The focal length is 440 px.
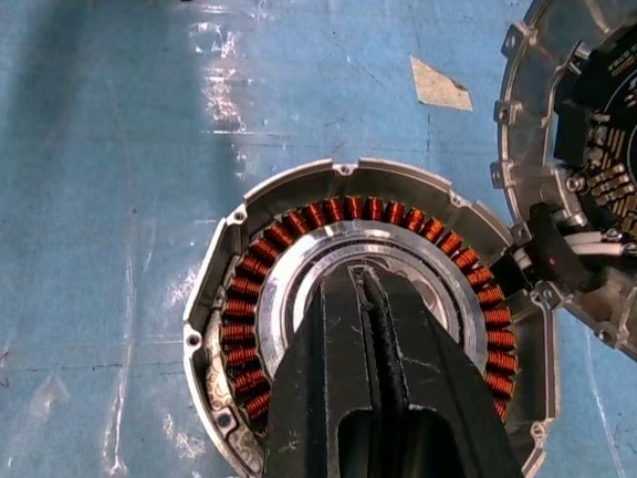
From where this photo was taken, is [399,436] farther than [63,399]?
No

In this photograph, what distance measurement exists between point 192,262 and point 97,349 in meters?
0.037

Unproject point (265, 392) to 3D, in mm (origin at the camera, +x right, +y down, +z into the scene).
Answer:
(-13, 37, 105)

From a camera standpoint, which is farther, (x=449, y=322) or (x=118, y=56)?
(x=118, y=56)

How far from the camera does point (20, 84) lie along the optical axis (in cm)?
15.9

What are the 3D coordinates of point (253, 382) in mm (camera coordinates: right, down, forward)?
(-15, 34, 104)

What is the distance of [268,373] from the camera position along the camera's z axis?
10.6 centimetres

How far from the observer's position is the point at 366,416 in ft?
0.195

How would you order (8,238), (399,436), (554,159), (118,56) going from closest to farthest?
1. (399,436)
2. (554,159)
3. (8,238)
4. (118,56)

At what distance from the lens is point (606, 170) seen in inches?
3.82

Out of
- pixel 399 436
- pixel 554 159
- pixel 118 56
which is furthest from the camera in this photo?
pixel 118 56

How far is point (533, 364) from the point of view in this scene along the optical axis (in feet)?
0.372

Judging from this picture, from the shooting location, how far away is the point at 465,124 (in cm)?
18.8

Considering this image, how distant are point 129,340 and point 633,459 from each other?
158mm

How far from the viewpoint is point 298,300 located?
109 millimetres

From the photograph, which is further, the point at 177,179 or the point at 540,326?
the point at 177,179

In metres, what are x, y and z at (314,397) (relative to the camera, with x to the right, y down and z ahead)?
(-0.001, 0.023, 0.062)

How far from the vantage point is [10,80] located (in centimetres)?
16.0

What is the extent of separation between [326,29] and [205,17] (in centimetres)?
5.5

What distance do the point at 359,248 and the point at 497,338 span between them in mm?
43

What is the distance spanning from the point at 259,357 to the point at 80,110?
0.119 m

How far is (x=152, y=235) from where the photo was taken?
0.466 ft

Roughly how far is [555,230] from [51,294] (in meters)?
0.141
